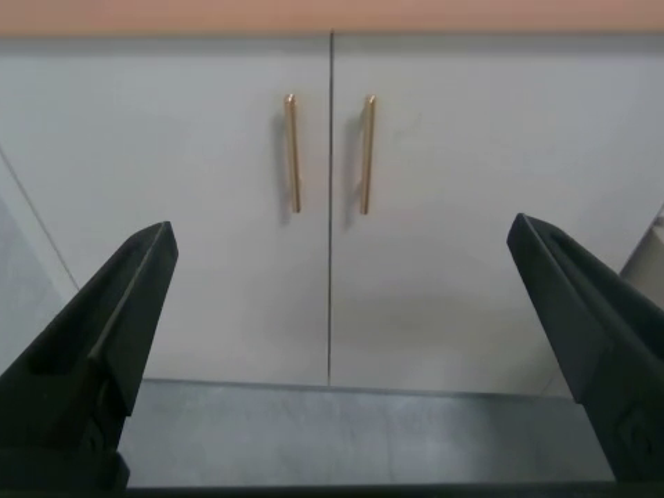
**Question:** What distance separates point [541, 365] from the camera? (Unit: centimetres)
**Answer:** Maybe 85.9 centimetres.

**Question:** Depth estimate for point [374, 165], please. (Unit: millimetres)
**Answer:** 557 millimetres, roughly.

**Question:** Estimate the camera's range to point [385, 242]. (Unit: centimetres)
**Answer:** About 64.8 centimetres.

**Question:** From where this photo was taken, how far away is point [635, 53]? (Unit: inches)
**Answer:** Its depth is about 17.8 inches.

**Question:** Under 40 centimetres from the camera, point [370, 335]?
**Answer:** no

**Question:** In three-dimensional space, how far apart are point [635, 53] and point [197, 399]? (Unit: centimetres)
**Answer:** roughly 99.8 centimetres

